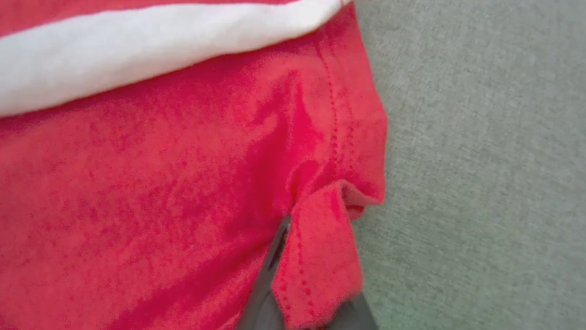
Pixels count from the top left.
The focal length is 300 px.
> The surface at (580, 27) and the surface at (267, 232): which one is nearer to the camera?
surface at (267, 232)
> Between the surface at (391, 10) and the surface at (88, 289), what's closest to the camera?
surface at (88, 289)
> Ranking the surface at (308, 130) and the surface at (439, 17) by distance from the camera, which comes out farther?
surface at (439, 17)
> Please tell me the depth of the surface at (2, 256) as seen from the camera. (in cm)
8.4
